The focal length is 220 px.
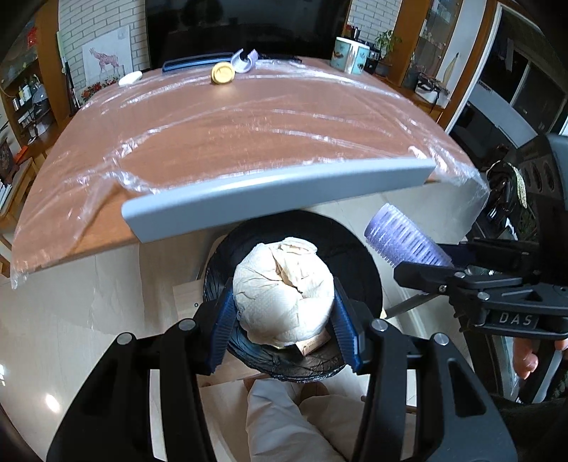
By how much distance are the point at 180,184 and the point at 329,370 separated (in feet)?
0.793

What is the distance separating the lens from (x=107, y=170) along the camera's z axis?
15.1cm

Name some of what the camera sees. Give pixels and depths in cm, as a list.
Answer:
- black-lined trash bin (359, 256): 30.7 cm
- yellow lid (223, 73): 25.3 cm
- table (249, 124): 20.4 cm
- crumpled paper wad (284, 291): 9.8 cm
- mug (350, 56): 35.0 cm

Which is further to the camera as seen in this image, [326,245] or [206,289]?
[326,245]

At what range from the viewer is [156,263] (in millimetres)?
872

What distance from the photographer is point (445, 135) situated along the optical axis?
0.292 metres

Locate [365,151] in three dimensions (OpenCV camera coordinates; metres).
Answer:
(0.087, -0.083, 0.203)

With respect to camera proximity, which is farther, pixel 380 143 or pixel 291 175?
pixel 380 143

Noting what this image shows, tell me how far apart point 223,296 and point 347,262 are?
0.876 feet

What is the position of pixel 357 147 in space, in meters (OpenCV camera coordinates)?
(0.078, -0.088, 0.205)

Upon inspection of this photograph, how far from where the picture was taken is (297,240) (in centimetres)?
11.8

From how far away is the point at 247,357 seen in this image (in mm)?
216

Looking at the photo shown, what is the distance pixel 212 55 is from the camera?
336mm

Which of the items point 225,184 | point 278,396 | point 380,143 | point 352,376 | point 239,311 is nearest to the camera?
point 239,311

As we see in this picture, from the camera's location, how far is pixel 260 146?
0.607ft

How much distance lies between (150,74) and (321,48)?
4.168ft

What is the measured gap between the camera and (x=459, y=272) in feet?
0.308

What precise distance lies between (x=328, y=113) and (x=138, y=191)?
229mm
